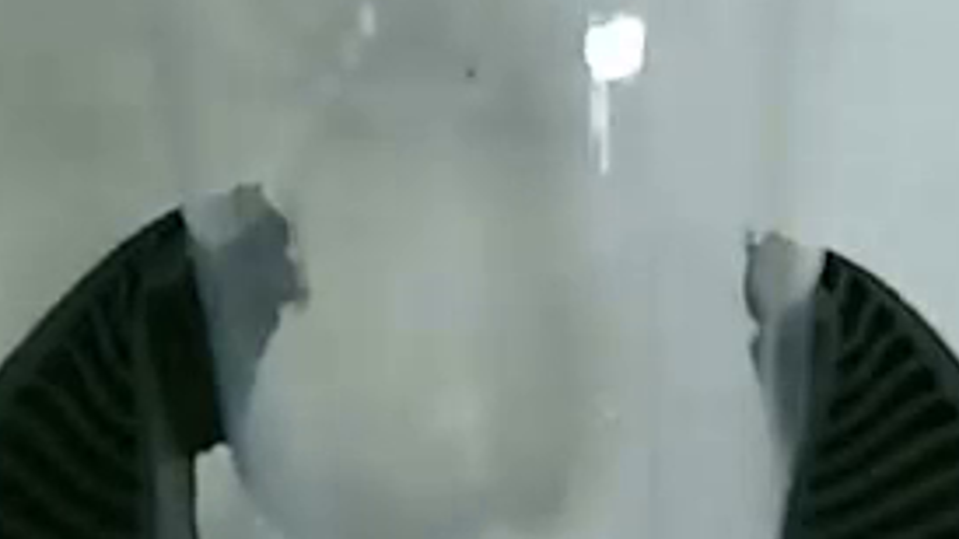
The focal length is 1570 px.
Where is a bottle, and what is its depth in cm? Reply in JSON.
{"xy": [488, 8], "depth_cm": 13.9}
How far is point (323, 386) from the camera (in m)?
0.149
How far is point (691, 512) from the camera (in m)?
0.161
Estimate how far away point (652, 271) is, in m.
0.151
